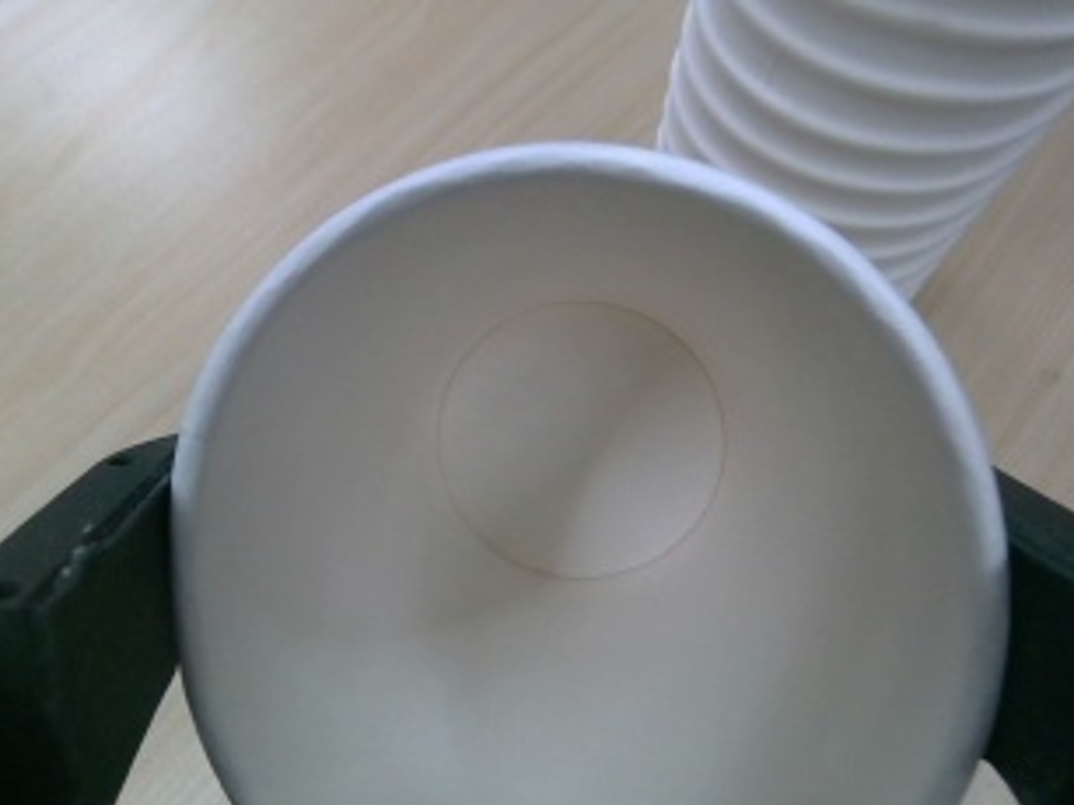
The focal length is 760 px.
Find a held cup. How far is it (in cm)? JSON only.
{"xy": [589, 509], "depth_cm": 11.2}
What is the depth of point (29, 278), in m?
0.270
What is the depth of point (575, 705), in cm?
10.0
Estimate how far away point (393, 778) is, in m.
0.091
